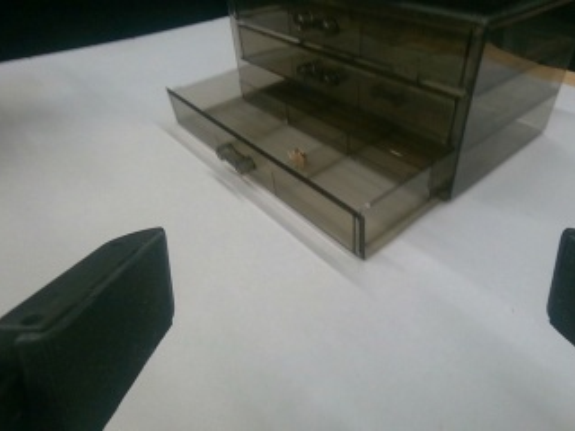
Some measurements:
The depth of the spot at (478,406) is 6 in.
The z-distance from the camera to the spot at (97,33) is 27 in.
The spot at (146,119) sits 14 in from the camera.
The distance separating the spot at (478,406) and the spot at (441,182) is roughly 5 in.
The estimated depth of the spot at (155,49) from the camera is 21 in.
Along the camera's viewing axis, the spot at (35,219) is 10 in out.
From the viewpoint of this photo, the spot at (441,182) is 9 in away.
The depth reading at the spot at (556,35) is 9 in.
